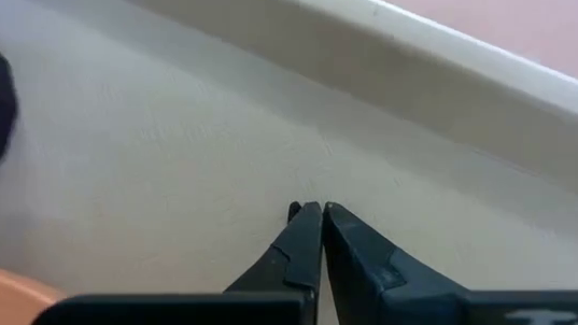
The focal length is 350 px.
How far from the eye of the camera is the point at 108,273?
136 millimetres

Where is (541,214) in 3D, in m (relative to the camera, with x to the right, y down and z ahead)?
(0.085, 0.018, 0.114)

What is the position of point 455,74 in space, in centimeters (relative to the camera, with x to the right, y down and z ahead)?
(5.4, -2.9, 11.2)

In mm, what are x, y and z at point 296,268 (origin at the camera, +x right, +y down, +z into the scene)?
(1, 20, 66)

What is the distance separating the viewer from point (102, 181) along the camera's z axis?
0.457 ft

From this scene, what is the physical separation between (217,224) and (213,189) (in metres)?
0.013

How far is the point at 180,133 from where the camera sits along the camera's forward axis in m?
0.133

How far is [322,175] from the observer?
0.126m

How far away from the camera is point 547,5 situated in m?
0.125

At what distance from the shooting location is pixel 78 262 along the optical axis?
0.138 m

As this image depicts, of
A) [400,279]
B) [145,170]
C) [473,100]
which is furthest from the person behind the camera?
[145,170]

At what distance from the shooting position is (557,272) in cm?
11.0

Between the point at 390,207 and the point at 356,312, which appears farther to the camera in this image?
the point at 390,207

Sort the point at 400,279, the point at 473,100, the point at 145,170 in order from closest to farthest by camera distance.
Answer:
the point at 400,279, the point at 473,100, the point at 145,170

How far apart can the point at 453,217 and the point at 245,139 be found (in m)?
0.078

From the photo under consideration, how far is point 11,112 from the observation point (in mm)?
138

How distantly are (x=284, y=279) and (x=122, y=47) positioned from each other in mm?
119

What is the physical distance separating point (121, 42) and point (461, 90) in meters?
0.127

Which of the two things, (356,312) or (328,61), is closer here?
(356,312)

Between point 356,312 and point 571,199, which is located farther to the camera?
point 571,199

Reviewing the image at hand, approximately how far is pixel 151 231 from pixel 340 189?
2.93 inches

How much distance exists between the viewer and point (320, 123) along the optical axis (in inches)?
5.01

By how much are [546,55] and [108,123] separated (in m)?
0.166
